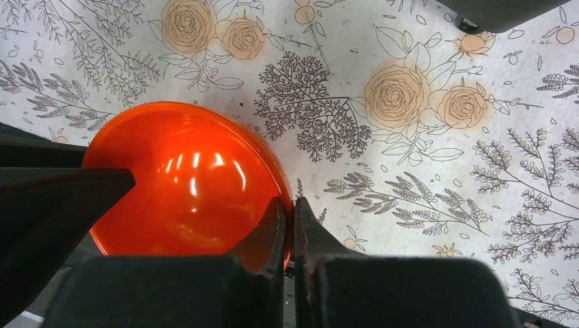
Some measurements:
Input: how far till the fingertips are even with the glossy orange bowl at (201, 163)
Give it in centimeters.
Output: 3 centimeters
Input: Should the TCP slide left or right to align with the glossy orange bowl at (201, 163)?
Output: left
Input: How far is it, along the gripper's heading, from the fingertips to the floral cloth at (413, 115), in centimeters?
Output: 6 centimeters
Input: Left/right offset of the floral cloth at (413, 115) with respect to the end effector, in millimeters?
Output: 78 millimeters to the right
